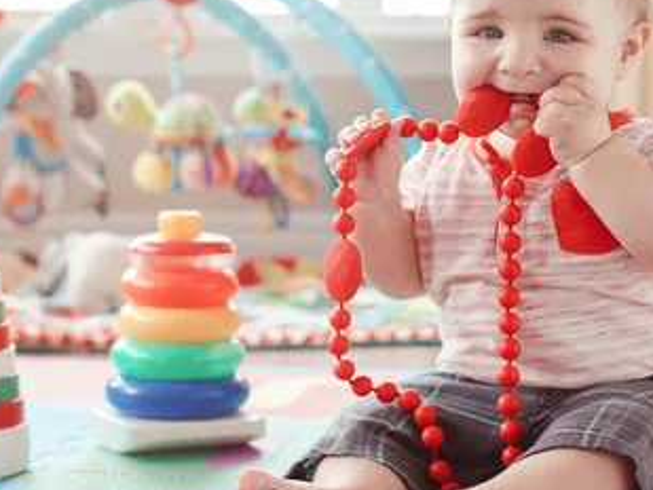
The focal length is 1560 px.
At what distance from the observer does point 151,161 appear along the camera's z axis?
2.50 metres

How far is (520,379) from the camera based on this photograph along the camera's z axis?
1185 millimetres

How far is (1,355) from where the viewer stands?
131 cm

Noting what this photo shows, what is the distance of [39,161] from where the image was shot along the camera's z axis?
2.51 metres

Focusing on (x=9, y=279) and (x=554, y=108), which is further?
(x=9, y=279)

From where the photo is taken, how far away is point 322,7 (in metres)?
2.29

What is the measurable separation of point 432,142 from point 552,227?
0.39ft

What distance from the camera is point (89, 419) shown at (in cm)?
160

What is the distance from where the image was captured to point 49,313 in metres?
2.32

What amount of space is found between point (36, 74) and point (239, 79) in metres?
0.55

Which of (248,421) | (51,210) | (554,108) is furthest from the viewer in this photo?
(51,210)

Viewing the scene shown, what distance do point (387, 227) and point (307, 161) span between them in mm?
1479

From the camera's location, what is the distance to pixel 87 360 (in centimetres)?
203

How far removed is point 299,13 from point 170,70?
2.11ft

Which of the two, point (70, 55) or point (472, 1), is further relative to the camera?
point (70, 55)

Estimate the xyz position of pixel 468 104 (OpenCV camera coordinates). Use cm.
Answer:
(10, -10, 112)

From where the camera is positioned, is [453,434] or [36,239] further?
[36,239]

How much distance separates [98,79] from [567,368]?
1867 millimetres

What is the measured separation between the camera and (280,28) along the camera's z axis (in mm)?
2920

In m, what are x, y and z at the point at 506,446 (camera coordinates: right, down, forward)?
(0.13, 0.15, 1.16)

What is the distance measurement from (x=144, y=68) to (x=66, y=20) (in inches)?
24.8

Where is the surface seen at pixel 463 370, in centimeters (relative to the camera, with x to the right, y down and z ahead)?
(11, 10, 122)

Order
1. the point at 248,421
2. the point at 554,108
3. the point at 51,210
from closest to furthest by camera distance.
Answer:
the point at 554,108 → the point at 248,421 → the point at 51,210
